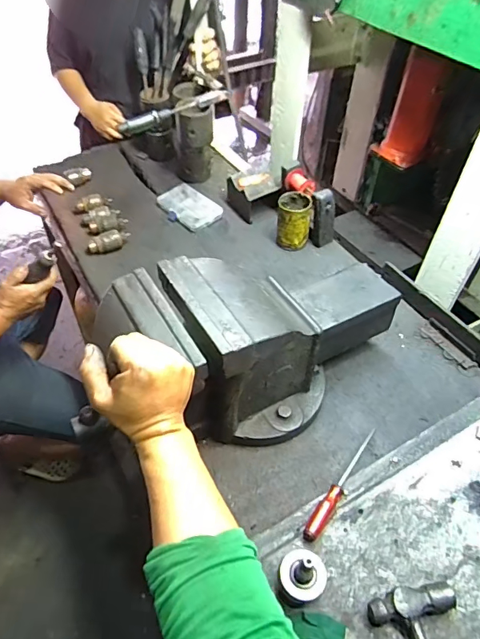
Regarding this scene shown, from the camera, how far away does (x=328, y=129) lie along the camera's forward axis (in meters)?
2.649

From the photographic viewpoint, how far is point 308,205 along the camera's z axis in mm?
1024

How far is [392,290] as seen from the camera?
76.4cm

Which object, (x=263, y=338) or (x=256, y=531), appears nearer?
(x=263, y=338)

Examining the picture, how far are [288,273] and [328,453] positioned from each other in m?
0.447

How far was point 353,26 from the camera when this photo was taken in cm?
130.7

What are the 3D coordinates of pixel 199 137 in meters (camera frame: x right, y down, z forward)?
(-0.099, -0.441, 1.105)

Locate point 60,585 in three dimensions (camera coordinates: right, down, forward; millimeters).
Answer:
(-571, 849, 1308)

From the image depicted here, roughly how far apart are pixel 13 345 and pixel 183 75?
0.876 metres

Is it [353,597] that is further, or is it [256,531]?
[256,531]

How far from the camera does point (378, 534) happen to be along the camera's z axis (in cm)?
60.2

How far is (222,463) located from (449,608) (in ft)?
1.190

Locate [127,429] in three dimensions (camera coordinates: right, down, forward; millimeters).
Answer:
(-116, 114, 438)

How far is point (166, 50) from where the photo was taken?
3.900 ft

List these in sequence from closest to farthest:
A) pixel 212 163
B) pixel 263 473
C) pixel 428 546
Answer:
1. pixel 428 546
2. pixel 263 473
3. pixel 212 163

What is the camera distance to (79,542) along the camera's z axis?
136.1 cm

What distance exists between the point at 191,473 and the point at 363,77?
1.391 meters

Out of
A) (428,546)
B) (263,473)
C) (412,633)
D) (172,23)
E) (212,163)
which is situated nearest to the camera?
(412,633)

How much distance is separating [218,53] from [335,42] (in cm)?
33.9

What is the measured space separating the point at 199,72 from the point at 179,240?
0.495 m

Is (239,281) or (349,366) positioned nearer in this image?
(239,281)

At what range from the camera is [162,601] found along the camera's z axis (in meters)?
0.357

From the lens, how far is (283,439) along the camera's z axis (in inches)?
28.69
